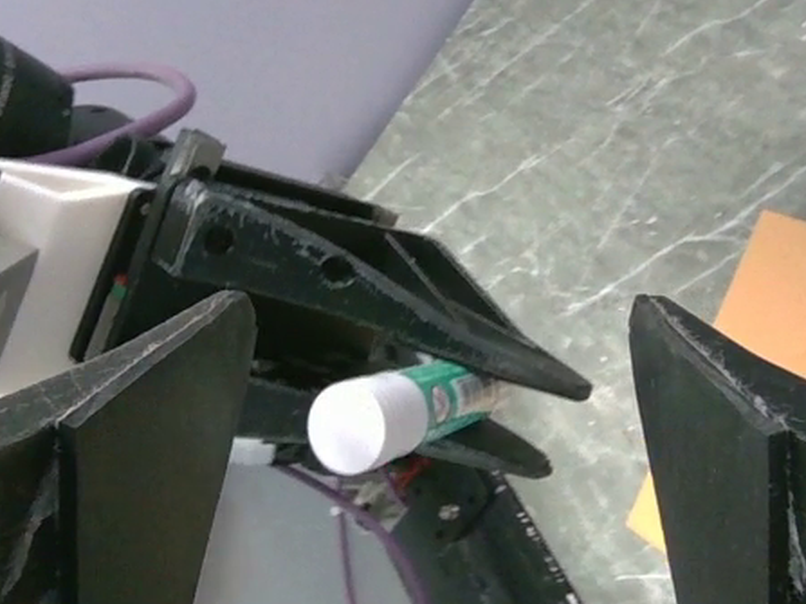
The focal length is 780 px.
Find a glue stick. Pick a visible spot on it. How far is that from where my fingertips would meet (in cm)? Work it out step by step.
Where the fingertips would meet: pixel (443, 307), depth: about 14.9 cm
Glue stick: pixel (383, 411), depth: about 17.0 cm
Forward = object depth - fingertip depth = 17.0 - 14.9 = 2.1 cm
Right of the fingertips: about -1.4 cm
Down from the fingertips: about 2.5 cm
Distance = sqrt(forward^2 + right^2 + down^2) = sqrt(2.1^2 + (-1.4)^2 + 2.5^2) = 3.6 cm
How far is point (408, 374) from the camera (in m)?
0.193
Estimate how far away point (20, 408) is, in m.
0.090
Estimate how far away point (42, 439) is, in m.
0.079
